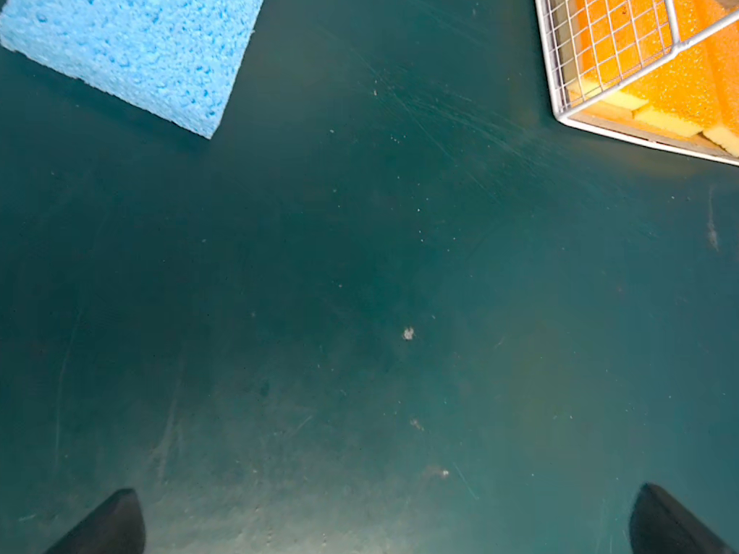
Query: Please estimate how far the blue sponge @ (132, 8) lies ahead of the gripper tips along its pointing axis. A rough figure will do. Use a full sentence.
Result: The approach-axis offset between the TCP and the blue sponge @ (132, 8) is 14 cm.
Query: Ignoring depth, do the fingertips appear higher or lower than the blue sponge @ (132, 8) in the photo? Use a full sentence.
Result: In the photo, the fingertips appear lower than the blue sponge @ (132, 8).
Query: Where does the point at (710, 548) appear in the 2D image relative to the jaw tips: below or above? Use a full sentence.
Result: The point at (710, 548) appears below the jaw tips in the 2D image.
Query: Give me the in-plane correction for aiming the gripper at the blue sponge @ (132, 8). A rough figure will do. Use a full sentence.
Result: The sideways and vertical offset from the gripper's axis to the blue sponge @ (132, 8) is 9 cm left and 7 cm up.
